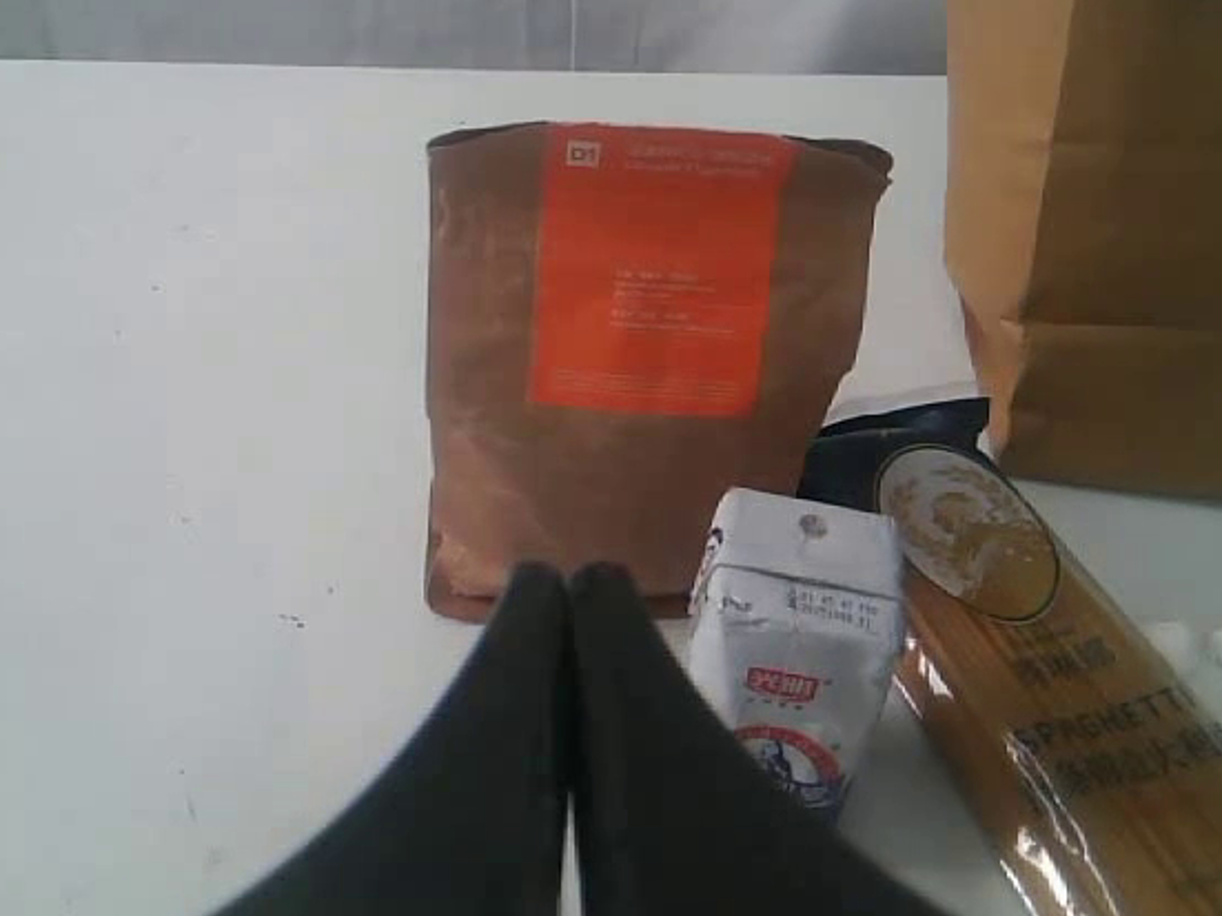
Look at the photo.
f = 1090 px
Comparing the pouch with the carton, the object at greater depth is the pouch.
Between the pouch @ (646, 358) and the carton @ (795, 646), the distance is 91 millimeters.
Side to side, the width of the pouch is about 118 millimeters.
